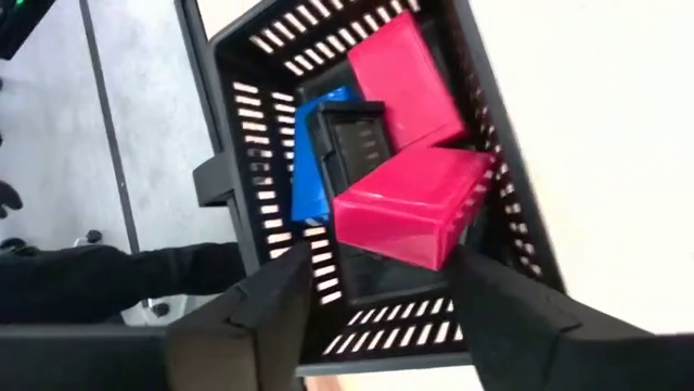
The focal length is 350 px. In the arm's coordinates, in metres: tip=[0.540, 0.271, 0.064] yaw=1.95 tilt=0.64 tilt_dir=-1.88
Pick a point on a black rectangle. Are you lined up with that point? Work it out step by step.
Black rectangle: at (352, 141)
Spot straight below the gripper: (381, 257)
Offset right in the picture ≈ -0.027 m
Offset up in the picture ≈ 0.043 m
Picture right, in the arm's axes = (cos(yaw), sin(yaw)) = (cos(1.95), sin(1.95)) = (-0.370, 0.929)
Picture up, in the arm's axes = (-sin(yaw), cos(yaw)) = (-0.929, -0.370)
Move = offset right × picture right + offset up × picture up = -0.027 × (-0.370, 0.929) + 0.043 × (-0.929, -0.370) = (-0.030, -0.041) m
Goal = tip + move = (0.540, 0.271) + (-0.030, -0.041) = (0.510, 0.230) m
Distance to move = √((-0.030)² + (-0.041)²) = 0.051 m
Lined up (within 0.02 m)? 0.051 ≥ 0.02, so no
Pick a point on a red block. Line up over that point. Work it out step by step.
Red block: at (407, 206)
Spot straight below the gripper: (381, 257)
Offset right in the picture ≈ 0.013 m
Offset up in the picture ≈ 0.015 m
Picture right, in the arm's axes = (cos(yaw), sin(yaw)) = (cos(1.95), sin(1.95)) = (-0.370, 0.929)
Picture up, in the arm's axes = (-sin(yaw), cos(yaw)) = (-0.929, -0.370)
Move = offset right × picture right + offset up × picture up = 0.013 × (-0.370, 0.929) + 0.015 × (-0.929, -0.370) = (-0.019, 0.007) m
Goal = tip + move = (0.540, 0.271) + (-0.019, 0.007) = (0.521, 0.278) m
Distance to move = √((-0.019)² + 0.007²) = 0.02025 m
Already lined up (within 0.02 m)? 0.02025 ≥ 0.02, so no
